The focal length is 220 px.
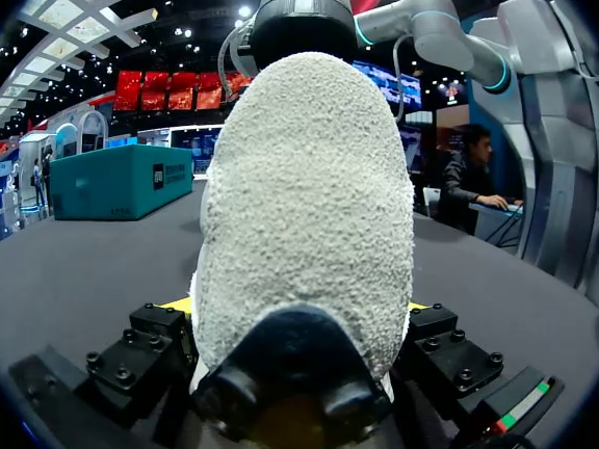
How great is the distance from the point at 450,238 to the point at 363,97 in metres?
0.347

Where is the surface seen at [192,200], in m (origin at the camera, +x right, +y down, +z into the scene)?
(-0.278, -0.062, 0.524)

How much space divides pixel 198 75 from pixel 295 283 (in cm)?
609.9

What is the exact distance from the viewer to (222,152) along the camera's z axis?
0.177ft

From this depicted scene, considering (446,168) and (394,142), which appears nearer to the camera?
(394,142)

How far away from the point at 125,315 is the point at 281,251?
14.8 centimetres

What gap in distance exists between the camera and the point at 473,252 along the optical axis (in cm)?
24.5

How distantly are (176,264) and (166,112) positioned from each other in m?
5.829

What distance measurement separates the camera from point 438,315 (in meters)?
0.066

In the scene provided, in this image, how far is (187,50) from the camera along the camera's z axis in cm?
355.7

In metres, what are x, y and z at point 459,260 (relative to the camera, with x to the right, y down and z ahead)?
(0.200, 0.047, 0.222)

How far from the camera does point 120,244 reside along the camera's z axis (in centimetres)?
22.2

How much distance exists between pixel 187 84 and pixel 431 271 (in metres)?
6.049

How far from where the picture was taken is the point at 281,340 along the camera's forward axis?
0.044 m

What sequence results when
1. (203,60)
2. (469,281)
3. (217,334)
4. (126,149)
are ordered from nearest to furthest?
(217,334) → (469,281) → (126,149) → (203,60)

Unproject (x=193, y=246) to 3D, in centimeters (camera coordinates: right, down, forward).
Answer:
(-12.7, 2.8, 24.3)

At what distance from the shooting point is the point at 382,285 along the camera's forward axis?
0.164ft

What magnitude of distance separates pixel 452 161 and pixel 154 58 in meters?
6.374

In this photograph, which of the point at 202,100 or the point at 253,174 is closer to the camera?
the point at 253,174

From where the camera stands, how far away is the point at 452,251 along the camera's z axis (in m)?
0.253

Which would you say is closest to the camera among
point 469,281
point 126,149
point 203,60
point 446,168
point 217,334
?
point 217,334

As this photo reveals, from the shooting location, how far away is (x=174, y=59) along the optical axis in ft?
12.067

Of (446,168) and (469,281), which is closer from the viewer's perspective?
(469,281)
